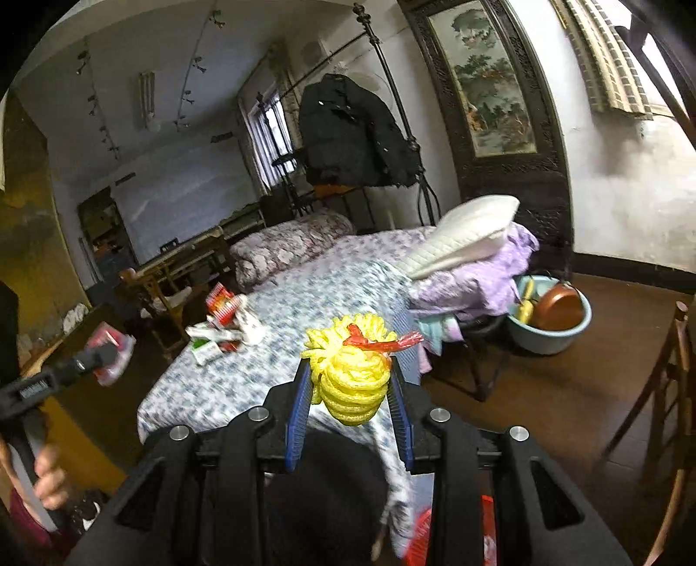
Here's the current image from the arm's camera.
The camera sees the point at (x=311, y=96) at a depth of 1.1 m.
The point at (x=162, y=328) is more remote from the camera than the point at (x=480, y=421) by 0.9 m.
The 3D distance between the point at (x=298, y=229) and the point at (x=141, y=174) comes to 2.8 m.
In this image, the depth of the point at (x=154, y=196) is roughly 2.7 m.
